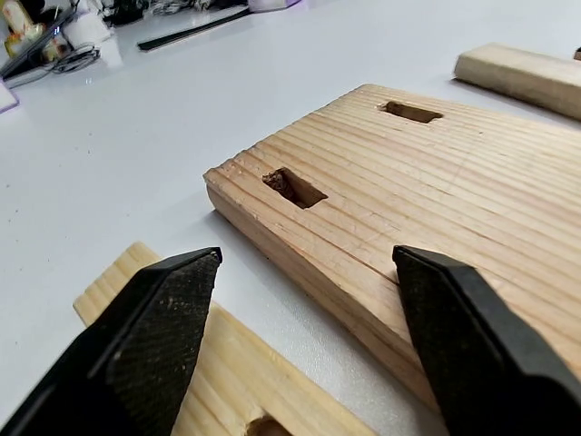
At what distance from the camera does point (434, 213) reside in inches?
4.46

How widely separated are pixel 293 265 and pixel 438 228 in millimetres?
59

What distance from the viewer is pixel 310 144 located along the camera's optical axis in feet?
0.528

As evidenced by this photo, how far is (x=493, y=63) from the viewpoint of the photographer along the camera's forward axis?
21.9 cm

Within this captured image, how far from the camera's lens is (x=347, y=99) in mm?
201

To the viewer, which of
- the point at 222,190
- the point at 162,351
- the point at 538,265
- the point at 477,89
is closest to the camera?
the point at 162,351

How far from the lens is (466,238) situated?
0.103m

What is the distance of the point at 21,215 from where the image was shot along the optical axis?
8.05 inches

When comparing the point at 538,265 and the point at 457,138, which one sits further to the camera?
the point at 457,138

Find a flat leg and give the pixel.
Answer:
[195, 385]

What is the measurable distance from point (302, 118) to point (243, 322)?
0.453ft

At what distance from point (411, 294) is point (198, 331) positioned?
6.3cm

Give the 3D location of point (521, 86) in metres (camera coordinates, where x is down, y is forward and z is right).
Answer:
(-0.113, 0.207, 0.169)

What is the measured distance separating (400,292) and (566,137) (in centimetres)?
13.3

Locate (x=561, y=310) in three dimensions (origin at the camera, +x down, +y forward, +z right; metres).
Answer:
(0.022, 0.081, 0.079)

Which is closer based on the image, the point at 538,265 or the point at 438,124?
the point at 538,265

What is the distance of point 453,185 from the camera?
0.123 metres

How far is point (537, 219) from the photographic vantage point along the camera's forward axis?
10.5 centimetres

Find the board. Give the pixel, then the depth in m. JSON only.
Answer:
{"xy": [437, 191], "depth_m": 0.122}
